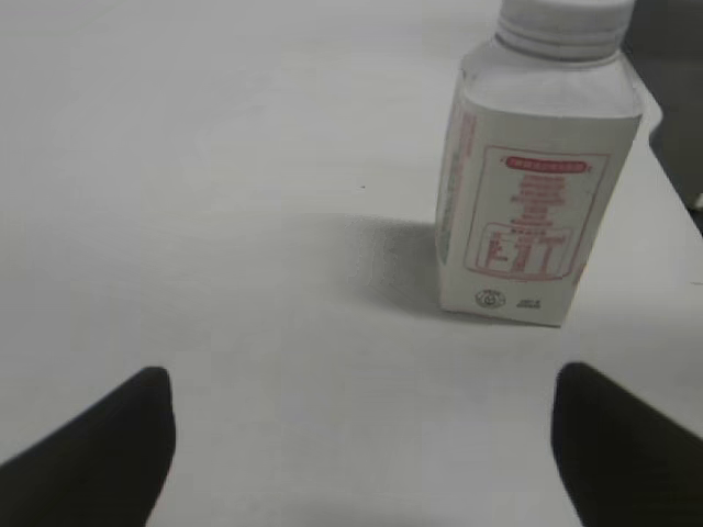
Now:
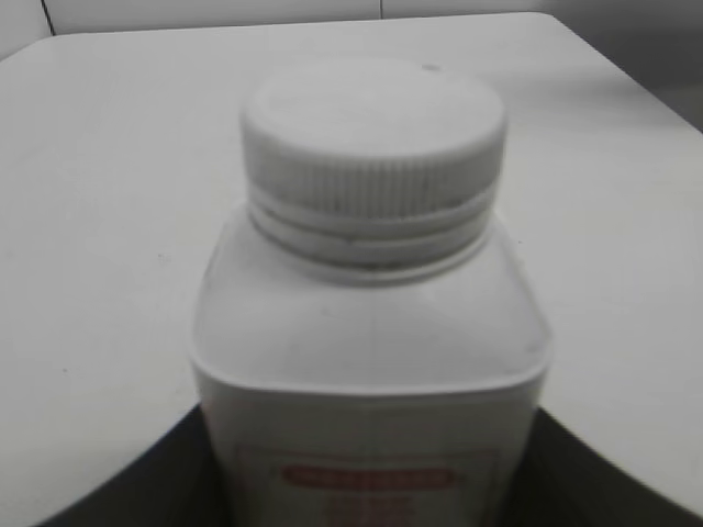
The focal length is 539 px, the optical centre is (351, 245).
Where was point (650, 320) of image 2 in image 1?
hidden
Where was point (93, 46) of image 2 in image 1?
out of view
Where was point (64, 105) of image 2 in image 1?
out of view
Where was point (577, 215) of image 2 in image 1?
hidden
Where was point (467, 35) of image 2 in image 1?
out of view
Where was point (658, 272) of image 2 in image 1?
hidden
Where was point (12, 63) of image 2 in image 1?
out of view
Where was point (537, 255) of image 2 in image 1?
hidden
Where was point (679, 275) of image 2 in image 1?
hidden
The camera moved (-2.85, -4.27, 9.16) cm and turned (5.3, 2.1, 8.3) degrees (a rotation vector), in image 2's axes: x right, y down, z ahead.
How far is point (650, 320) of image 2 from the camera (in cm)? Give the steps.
In image 1: hidden, so can't triangulate
Depth by eye ≈ 20.6 cm
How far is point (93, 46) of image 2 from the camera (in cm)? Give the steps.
In image 1: out of view, so can't triangulate
Depth by eye ≈ 53.8 cm
